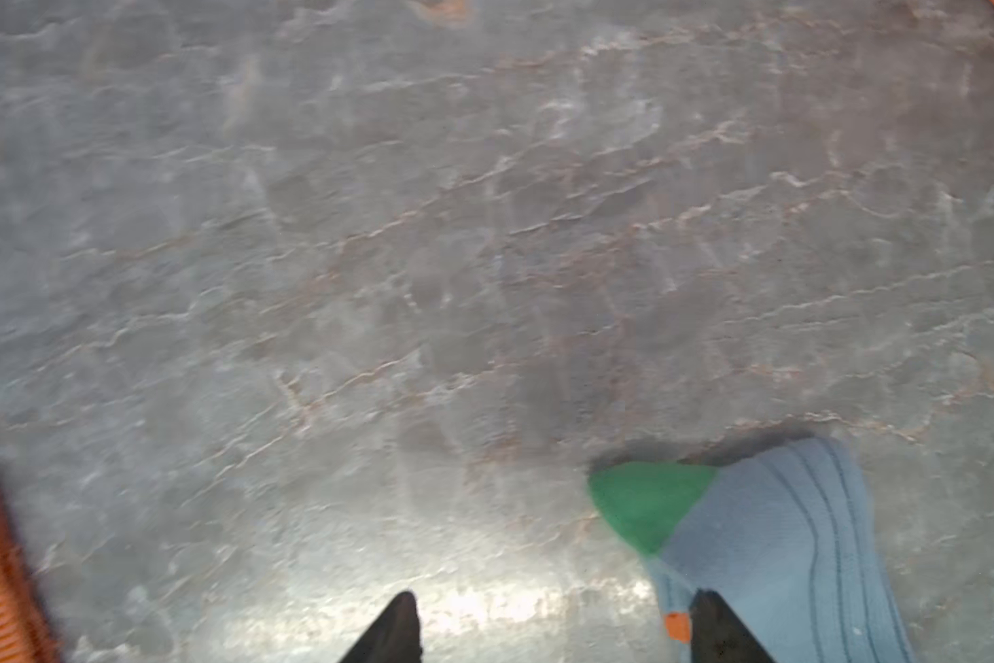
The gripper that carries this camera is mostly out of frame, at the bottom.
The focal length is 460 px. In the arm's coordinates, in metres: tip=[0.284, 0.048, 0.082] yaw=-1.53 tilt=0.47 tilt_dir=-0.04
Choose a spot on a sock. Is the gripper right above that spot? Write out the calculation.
Sock: at (759, 530)
Spot straight below the gripper: (546, 513)
Error right in the picture ≈ 0.069 m
Error up in the picture ≈ 0.000 m
Picture right, in the arm's axes = (cos(yaw), sin(yaw)) = (cos(-1.53), sin(-1.53)) = (0.041, -0.999)
Picture up, in the arm's axes = (-sin(yaw), cos(yaw)) = (0.999, 0.041)
Move = error right * picture right + error up * picture up = 0.069 * (0.041, -0.999) + 0.000 * (0.999, 0.041) = (0.003, -0.069) m
Target = tip + move = (0.284, 0.048) + (0.003, -0.069) = (0.287, -0.021) m
Length of the move = sqrt(0.003^2 + (-0.069)^2) = 0.069 m
Lined up (within 0.02 m)? 0.069 >= 0.02, so no
